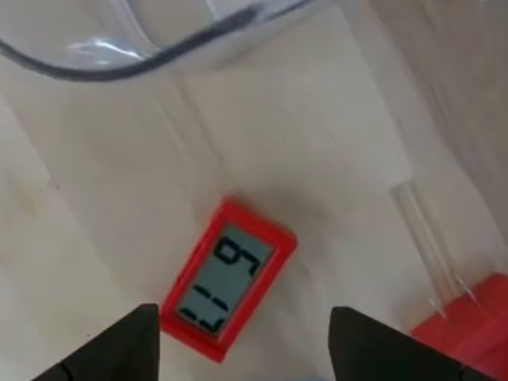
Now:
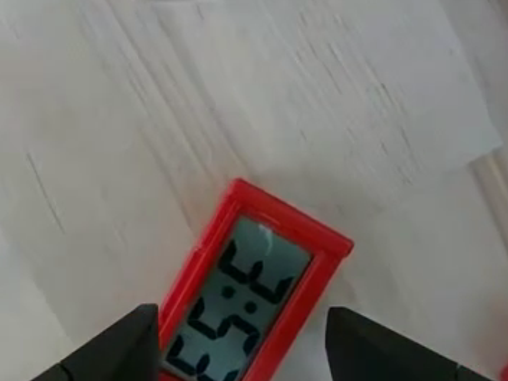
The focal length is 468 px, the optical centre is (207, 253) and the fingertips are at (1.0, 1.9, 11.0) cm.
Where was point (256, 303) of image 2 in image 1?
[236, 277]
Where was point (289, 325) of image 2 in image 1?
[257, 291]
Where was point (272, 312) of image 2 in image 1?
[246, 283]
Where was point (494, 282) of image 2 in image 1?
[407, 267]
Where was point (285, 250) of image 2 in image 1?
[256, 245]
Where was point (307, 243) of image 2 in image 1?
[270, 241]
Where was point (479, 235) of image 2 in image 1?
[397, 236]
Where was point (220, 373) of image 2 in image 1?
[213, 319]
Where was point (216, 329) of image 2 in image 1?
[211, 292]
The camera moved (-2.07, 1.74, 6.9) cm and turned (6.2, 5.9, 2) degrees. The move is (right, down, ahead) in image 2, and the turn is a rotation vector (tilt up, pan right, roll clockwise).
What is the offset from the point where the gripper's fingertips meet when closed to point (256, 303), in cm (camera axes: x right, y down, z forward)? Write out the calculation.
Match in image 1: (236, 277)
Lens distortion: small
With the camera's turn undone = (236, 277) rotated by (-6.2, -5.9, -2) degrees = (189, 328)
Shift in x = 189 − 256 = -67 px
Pixels from centre = 189 − 207 = -18 px
Depth = (focal length × move right − pixels from centre × move ahead) / shift = (468 × (-2.07) − (-18) × 6.9) / (-67) = (-968.76 − (-124.2)) / (-67) = -844.56 / (-67) = 12.6 cm
Right of the camera = (x − centre x) × depth / focal length = (256 − 207) × 12.6 / 468 = 1.3 cm
Down from the camera = (y − centre y) × depth / focal length = (303 − 253) × 12.6 / 468 = 1.3 cm
Offset = (right, down, depth) − fingertips = (1.3, 1.3, 12.6) − (1.0, 1.9, 11.0) = (0.3, -0.6, 1.6) cm
Would the fingertips close on that exact spot? no
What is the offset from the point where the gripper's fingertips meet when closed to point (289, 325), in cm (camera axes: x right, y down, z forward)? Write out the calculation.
Match in image 1: (257, 291)
Lens distortion: small
With the camera's turn undone = (257, 291) rotated by (-6.2, -5.9, -2) degrees = (211, 341)
Shift in x = 211 − 289 = -78 px
Pixels from centre = 211 − 207 = 4 px
Depth = (focal length × move right − pixels from centre × move ahead) / shift = (468 × (-2.07) − 4 × 6.9) / (-78) = (-968.76 − 27.6) / (-78) = -996.36 / (-78) = 12.8 cm
Right of the camera = (x − centre x) × depth / focal length = (289 − 207) × 12.8 / 468 = 2.2 cm
Down from the camera = (y − centre y) × depth / focal length = (325 − 253) × 12.8 / 468 = 2.0 cm
Offset = (right, down, depth) − fingertips = (2.2, 2.0, 12.8) − (1.0, 1.9, 11.0) = (1.2, 0.1, 1.8) cm
Would the fingertips close on that exact spot? no
